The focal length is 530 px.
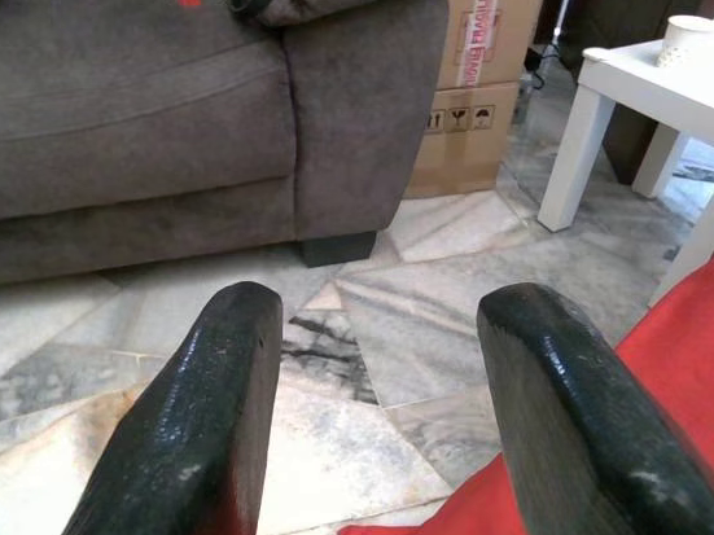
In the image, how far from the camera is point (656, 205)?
1.10 metres

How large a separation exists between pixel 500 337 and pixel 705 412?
336mm

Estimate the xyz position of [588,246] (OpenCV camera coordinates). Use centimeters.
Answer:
(43.2, -3.8, 99.0)

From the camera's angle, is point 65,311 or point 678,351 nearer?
point 678,351

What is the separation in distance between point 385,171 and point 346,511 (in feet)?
1.58

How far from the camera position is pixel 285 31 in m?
0.65

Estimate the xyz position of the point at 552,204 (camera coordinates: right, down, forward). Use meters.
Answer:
(0.364, -0.118, 0.988)

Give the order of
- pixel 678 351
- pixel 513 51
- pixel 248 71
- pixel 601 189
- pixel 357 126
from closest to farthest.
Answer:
pixel 678 351 → pixel 248 71 → pixel 357 126 → pixel 513 51 → pixel 601 189

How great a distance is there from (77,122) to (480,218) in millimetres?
722

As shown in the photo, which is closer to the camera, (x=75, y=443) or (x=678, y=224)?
(x=75, y=443)

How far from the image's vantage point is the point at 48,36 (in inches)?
24.14

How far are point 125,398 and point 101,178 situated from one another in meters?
0.30

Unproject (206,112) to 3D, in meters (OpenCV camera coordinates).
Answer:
(-0.187, -0.193, 0.652)

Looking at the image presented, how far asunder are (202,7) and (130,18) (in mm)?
91

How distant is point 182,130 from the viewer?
656 millimetres

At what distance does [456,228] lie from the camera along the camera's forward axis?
1020mm

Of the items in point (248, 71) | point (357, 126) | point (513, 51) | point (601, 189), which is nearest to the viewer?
point (248, 71)

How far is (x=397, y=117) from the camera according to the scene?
0.76 meters

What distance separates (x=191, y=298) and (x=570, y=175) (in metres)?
0.69

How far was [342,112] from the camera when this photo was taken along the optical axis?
73.1 centimetres

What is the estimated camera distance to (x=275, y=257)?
947mm

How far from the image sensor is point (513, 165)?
3.934 ft

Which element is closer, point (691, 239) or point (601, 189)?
point (691, 239)
